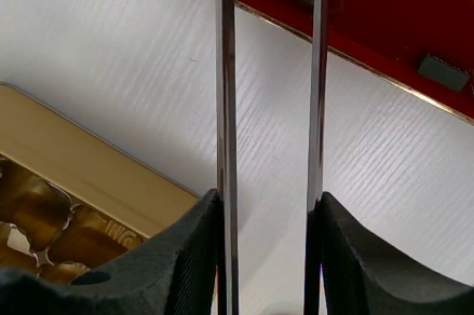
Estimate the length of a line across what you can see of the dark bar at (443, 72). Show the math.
Physical span ≈ 2.7 cm
Edges: (420, 61), (465, 84)
Span in the image = √((465 − 420)² + (84 − 61)²) = 51 px
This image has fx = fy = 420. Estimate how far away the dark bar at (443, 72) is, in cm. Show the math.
Distance = focal length × physical span / span in the image = 420 × 2.7 / 51 = 22.2 cm
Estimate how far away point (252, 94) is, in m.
0.240
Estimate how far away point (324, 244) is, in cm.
11.1
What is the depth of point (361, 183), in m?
0.254
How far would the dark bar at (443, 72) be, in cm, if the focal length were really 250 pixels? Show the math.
Distance = focal length × physical span / span in the image = 250 × 2.7 / 51 = 13.2 cm
